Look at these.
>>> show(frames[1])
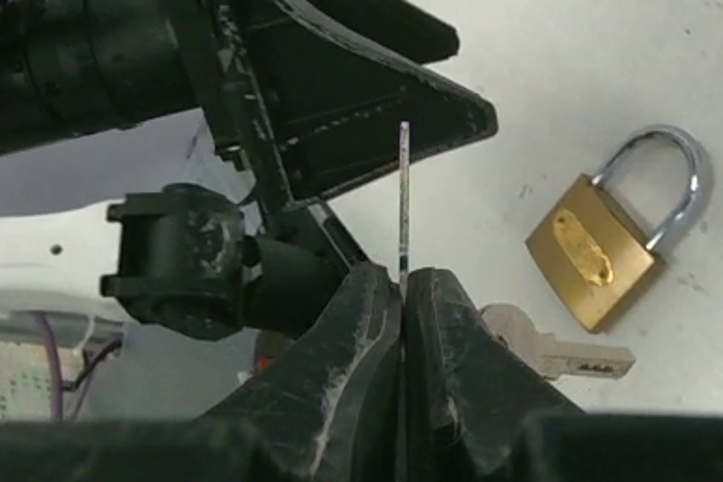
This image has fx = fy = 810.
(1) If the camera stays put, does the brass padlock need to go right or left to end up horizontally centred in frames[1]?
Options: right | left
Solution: left
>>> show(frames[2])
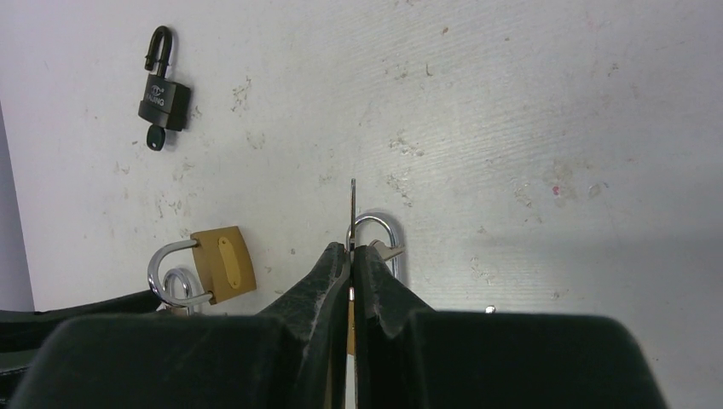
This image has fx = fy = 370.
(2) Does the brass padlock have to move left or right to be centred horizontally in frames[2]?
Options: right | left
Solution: right
